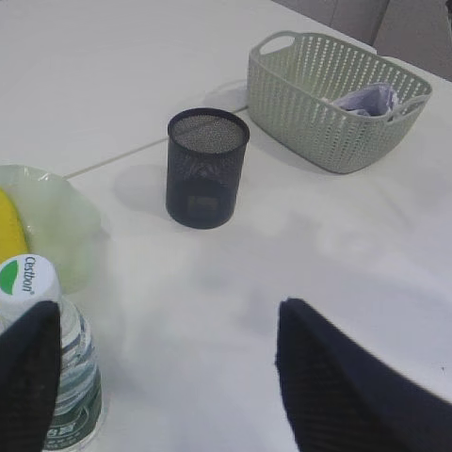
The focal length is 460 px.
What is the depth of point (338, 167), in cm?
57.2
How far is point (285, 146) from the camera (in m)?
0.62
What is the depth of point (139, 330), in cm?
41.2
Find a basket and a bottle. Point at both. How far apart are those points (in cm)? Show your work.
Basket: at (312, 104), depth: about 54.1 cm
Bottle: at (79, 375), depth: about 27.2 cm
Difference across the image: about 31.3 cm
Depth difference = 54.1 - 27.2 = 26.9 cm
Distance = sqrt(difference across the image^2 + depth difference^2) = sqrt(31.3^2 + 26.9^2) = 41.3 cm
